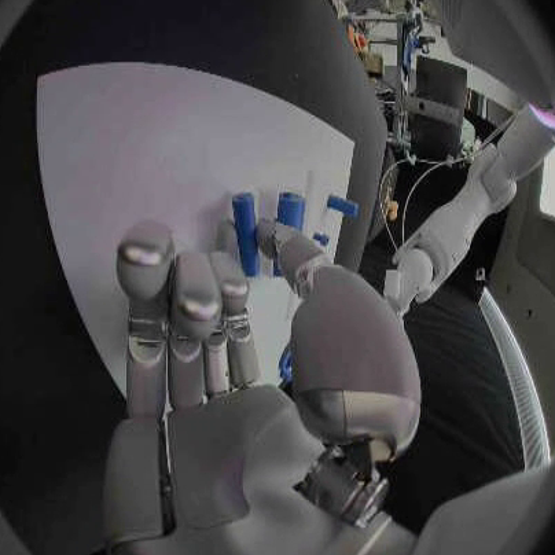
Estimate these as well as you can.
Point column 100, row 366 appears at a camera distance of 82 mm.
Ranking point column 345, row 241 and point column 194, row 94 by depth, the farther comes out as point column 345, row 241.
distance from point column 256, row 326 to point column 194, row 94 is roughly 191 mm
The Euclidean distance from the white plate at column 143, row 157 to point column 243, row 73 measures 88 mm.
Checking point column 243, row 73 against the white plate at column 143, row 157, the farther from the camera turns out to be point column 243, row 73.
Of point column 256, row 326 and point column 401, row 107, the shallower in depth is point column 256, row 326.
Between point column 401, row 107 and point column 100, row 366, the distance is 1394 mm.
Judging by eye, point column 169, row 182 is 92 mm from the camera.
